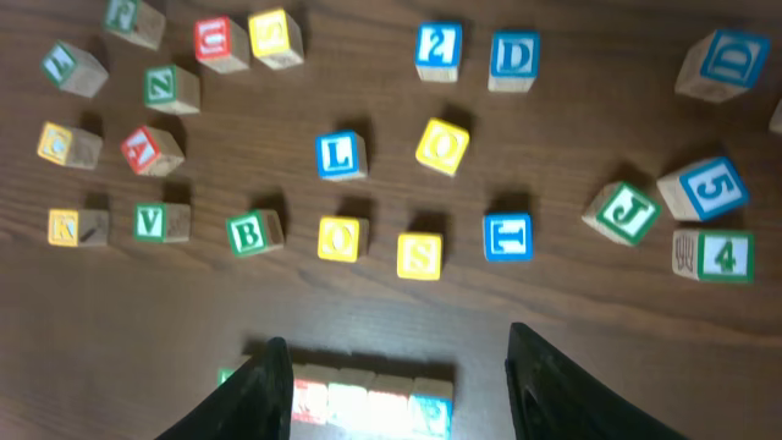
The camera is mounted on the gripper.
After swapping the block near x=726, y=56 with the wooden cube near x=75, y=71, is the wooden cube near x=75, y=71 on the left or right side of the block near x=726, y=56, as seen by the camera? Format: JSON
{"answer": "right"}
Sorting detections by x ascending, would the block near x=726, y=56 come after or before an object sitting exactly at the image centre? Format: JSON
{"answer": "after"}
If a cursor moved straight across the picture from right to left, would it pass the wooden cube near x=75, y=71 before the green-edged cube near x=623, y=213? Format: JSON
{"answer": "no"}
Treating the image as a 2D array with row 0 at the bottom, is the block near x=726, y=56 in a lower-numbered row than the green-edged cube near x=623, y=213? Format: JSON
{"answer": "no"}
